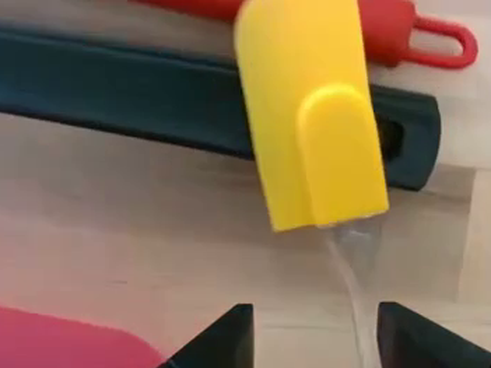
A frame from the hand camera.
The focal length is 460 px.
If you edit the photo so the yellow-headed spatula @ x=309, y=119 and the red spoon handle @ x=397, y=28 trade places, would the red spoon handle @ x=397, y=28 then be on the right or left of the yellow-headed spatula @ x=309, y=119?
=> left
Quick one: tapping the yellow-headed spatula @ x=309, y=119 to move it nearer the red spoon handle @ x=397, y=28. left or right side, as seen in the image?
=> left
